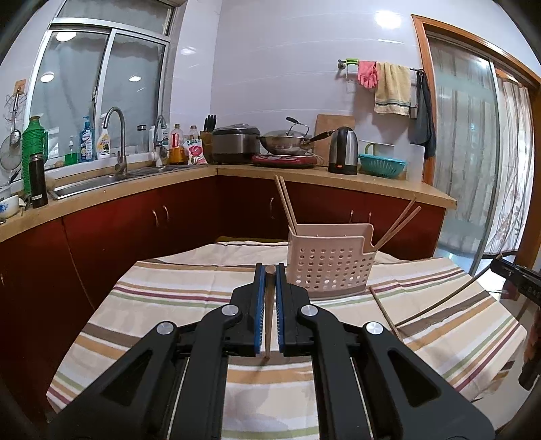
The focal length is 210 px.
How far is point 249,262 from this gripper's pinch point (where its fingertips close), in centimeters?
44.2

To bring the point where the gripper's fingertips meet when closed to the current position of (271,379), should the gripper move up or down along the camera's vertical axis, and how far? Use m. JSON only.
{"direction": "down", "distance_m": 0.192}

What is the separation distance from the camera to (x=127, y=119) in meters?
1.097

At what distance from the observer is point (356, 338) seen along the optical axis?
6.3cm

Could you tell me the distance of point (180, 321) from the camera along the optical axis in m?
0.325

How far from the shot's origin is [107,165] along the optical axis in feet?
3.011

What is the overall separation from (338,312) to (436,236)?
643 millimetres

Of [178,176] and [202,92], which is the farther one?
[202,92]

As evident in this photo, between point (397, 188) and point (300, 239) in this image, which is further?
point (397, 188)

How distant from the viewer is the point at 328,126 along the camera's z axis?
4.050 ft

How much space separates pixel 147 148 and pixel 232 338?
1468mm

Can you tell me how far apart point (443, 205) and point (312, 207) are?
0.564 metres

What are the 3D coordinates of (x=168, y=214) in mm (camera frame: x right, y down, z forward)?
(-428, -18, 795)

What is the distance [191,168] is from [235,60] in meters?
1.186

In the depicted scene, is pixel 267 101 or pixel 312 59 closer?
pixel 312 59

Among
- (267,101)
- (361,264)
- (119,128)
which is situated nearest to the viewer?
(361,264)

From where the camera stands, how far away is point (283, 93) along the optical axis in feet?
4.336

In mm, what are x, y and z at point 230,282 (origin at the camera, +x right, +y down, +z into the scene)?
(-92, 144, 453)

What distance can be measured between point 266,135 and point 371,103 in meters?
0.736

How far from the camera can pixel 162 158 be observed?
1.175 metres

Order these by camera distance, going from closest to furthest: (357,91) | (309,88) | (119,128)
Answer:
1. (119,128)
2. (357,91)
3. (309,88)

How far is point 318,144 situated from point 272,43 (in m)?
0.952

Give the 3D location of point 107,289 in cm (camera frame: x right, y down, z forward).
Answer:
(-59.4, 25.5, 55.0)

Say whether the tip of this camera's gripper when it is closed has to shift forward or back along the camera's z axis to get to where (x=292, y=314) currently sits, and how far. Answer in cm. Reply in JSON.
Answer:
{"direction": "back", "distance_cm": 5.4}

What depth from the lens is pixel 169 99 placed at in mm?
1231

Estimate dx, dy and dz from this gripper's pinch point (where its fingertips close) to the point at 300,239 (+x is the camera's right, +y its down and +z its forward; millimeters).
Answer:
(51, 1, 225)

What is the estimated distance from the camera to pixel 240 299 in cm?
8.8
